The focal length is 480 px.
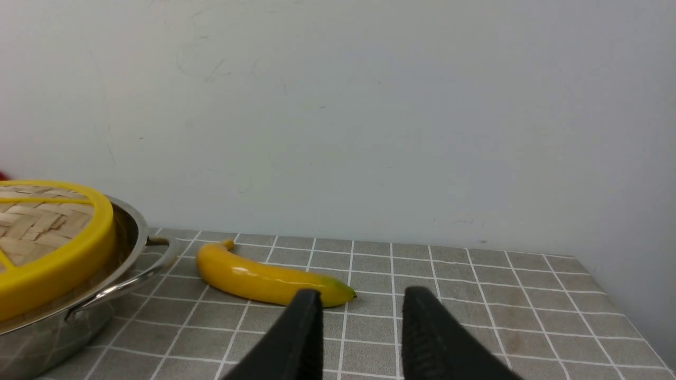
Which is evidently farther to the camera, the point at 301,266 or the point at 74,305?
the point at 301,266

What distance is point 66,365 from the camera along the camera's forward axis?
0.384m

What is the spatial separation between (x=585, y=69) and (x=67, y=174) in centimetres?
61.0

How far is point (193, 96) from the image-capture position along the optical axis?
542mm

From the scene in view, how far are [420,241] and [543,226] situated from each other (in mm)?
151

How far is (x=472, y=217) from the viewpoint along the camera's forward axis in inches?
23.25

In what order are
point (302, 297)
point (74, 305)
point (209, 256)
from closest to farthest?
point (302, 297), point (74, 305), point (209, 256)

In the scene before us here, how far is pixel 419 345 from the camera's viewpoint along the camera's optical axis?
3.93 inches

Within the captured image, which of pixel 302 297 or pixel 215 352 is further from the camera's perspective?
pixel 215 352

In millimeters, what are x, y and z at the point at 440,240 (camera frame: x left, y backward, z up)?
(-117, -607, -54)

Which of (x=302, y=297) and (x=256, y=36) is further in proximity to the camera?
(x=256, y=36)

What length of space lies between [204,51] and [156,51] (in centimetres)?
5.3

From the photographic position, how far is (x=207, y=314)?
0.455m

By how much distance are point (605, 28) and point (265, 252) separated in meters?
0.437

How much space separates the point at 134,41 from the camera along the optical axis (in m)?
0.517

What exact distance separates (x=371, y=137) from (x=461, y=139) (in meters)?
0.103

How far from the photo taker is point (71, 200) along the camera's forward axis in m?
0.426

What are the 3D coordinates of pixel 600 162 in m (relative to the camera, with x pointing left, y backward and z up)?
(-0.288, -0.550, 0.042)

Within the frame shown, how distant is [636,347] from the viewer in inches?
17.38

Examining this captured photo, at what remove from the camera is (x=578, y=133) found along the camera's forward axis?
0.536 metres

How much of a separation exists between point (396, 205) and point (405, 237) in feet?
0.154

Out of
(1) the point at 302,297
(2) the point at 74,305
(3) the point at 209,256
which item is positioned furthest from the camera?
(3) the point at 209,256

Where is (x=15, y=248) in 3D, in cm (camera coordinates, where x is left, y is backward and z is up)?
(25.3, -36.5, -3.8)
